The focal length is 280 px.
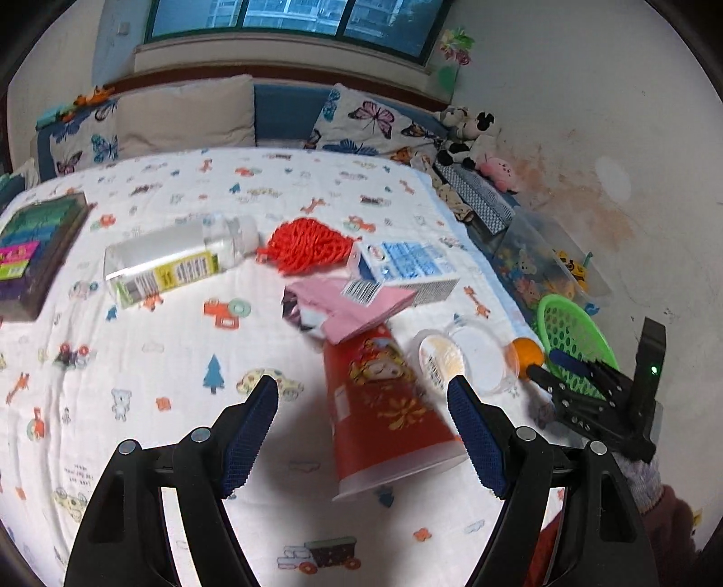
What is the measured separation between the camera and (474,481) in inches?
7.63

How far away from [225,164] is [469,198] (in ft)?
3.43

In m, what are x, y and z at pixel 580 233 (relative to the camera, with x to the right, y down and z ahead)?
(0.891, -0.298, 0.833)

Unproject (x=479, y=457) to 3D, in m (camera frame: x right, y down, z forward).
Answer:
(0.041, 0.052, 0.079)

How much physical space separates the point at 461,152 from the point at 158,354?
141.2cm

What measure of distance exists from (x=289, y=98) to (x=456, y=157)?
2.709 feet

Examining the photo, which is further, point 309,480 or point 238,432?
point 309,480

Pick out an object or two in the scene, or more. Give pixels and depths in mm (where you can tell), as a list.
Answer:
- red paper cup (384,407): 146 mm
- small lidded tub (441,357): 227 mm
- red net (307,246)
- blue-and-white carton (407,266): 276 mm
- printed cloth (136,361): 176 mm
- pink wrapper (357,307): 177 mm

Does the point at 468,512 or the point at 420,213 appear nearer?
the point at 468,512

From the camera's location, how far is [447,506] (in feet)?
0.58

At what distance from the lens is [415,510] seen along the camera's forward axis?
0.17 metres

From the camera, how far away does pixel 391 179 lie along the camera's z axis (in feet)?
1.66

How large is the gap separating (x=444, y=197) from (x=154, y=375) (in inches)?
45.76

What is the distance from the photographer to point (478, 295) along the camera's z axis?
352 millimetres

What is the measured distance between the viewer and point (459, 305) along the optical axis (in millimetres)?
327

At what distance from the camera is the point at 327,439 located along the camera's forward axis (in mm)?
192

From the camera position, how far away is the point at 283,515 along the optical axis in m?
0.15

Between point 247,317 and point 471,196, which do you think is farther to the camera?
point 471,196
